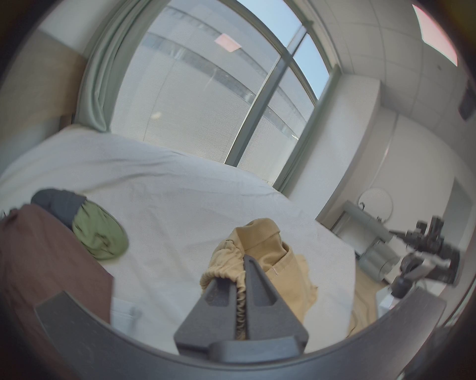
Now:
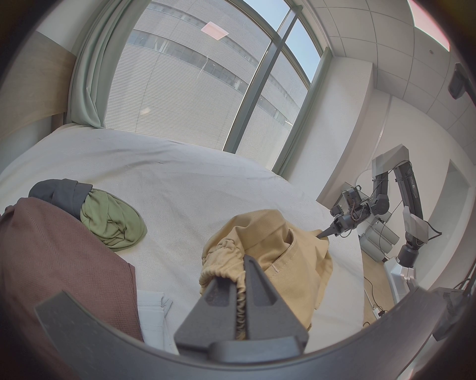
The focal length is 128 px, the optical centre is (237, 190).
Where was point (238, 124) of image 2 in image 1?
[241, 136]
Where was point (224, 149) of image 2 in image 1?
[226, 161]
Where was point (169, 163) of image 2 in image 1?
[165, 175]
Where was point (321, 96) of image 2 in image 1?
[328, 112]
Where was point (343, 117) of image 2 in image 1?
[349, 135]
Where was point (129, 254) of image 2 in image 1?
[110, 265]
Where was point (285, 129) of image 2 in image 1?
[291, 143]
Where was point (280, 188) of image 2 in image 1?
[276, 205]
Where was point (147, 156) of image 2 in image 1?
[144, 167]
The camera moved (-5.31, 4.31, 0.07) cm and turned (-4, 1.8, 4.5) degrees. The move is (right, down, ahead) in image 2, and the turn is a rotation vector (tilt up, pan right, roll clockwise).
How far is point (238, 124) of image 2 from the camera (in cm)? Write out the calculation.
Same point in image 1: (241, 136)
Lens distortion: too large to triangulate
Depth by eye: about 139.3 cm
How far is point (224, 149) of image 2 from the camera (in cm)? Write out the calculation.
Same point in image 1: (226, 161)
Lens distortion: small
Corrected for the turn = (226, 161) rotated by (4, -1.8, -4.5) degrees = (219, 152)
Disparity in x = 219 - 224 = -5 px, too small to triangulate
Depth by eye: about 153.9 cm
